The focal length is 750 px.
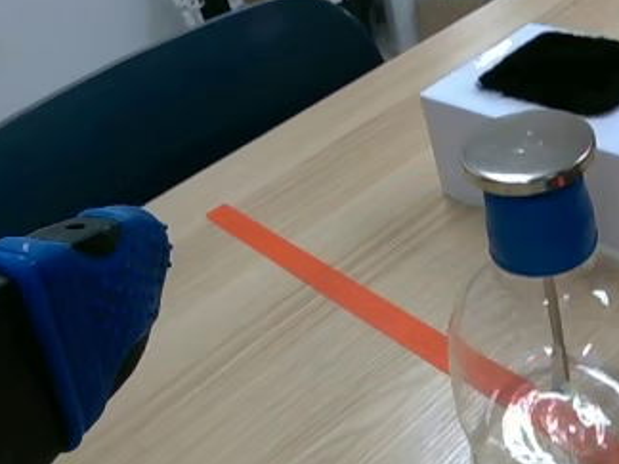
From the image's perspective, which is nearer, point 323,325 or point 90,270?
point 90,270

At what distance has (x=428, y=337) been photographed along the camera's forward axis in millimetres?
414

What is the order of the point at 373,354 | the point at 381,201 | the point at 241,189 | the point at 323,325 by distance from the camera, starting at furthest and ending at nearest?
the point at 241,189, the point at 381,201, the point at 323,325, the point at 373,354

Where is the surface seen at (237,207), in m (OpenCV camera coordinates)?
(-0.053, -0.019, 0.584)

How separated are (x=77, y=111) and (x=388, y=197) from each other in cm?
29.0

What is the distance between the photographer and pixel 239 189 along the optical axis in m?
0.61

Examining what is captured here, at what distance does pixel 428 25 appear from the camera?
2.35 m

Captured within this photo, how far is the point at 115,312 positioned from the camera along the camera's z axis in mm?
104

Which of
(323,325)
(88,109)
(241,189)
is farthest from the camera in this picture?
(88,109)

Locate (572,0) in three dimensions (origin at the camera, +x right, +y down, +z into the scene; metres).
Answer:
(0.266, -0.235, 0.741)

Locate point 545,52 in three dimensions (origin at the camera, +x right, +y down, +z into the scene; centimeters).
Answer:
(15.0, -11.4, 46.6)

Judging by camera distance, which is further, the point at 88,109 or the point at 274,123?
the point at 274,123

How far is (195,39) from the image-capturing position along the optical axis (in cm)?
70.7

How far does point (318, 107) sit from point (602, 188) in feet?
1.11

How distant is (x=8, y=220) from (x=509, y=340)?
0.47m

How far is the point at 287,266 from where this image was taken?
0.50m

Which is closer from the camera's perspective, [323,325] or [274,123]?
[323,325]

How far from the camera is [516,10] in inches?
29.90

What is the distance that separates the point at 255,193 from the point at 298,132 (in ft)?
0.30

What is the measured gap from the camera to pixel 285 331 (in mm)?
451

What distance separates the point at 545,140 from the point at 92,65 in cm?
154.9

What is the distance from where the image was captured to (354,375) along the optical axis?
40.6cm

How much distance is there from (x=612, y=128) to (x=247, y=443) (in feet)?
0.83
